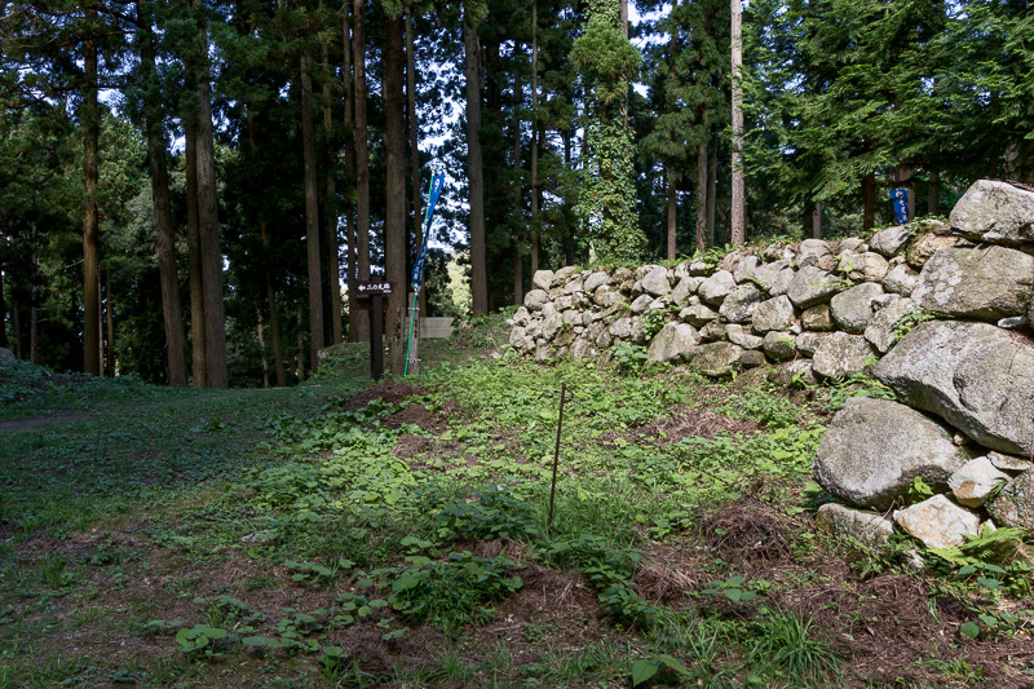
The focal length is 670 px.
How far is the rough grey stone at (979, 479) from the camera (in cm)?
316.0
